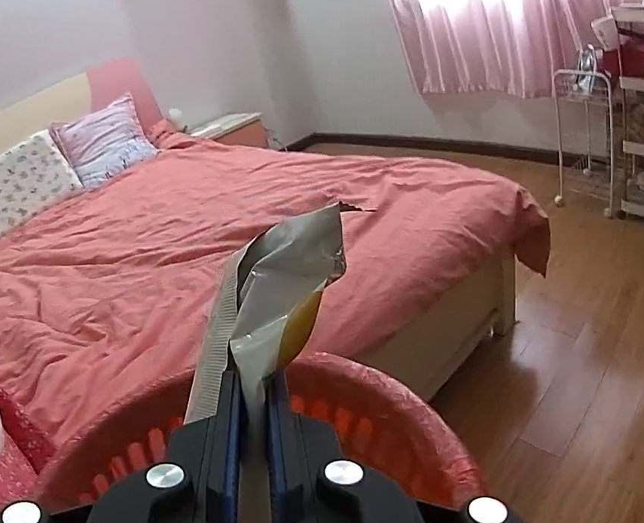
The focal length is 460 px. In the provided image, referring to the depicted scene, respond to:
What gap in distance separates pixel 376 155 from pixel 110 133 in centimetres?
153.6

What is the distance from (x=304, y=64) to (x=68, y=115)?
1600 millimetres

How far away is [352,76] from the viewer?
2.737 m

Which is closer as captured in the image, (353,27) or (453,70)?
(453,70)

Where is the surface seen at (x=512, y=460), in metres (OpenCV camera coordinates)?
(0.433, 0.428, 0.902)

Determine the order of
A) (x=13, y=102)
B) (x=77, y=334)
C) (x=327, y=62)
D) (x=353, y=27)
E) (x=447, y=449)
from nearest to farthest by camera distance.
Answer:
(x=447, y=449) → (x=77, y=334) → (x=13, y=102) → (x=353, y=27) → (x=327, y=62)

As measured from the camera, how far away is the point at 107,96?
6.941ft

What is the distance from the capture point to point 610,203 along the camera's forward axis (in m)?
1.570

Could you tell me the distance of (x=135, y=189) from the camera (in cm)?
170.5

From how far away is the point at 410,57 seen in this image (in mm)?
2300

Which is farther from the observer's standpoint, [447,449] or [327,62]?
[327,62]

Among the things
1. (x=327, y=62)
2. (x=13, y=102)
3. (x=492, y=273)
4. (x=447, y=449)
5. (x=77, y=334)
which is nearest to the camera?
(x=447, y=449)

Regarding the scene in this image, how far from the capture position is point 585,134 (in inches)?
72.99

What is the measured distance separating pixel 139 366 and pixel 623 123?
1.784 meters

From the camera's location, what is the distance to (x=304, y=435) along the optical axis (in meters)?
0.091

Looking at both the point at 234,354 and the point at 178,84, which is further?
the point at 178,84

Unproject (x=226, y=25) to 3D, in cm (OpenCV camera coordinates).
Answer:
(-55.2, -147.0, 259.6)

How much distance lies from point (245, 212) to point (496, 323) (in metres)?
0.756

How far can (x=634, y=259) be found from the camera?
1.356m

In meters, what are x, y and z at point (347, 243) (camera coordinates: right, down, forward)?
(0.051, -0.036, 0.916)

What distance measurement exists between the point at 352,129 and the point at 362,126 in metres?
0.086

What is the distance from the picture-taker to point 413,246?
2.844 feet

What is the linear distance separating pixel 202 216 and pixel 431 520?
1.281 m
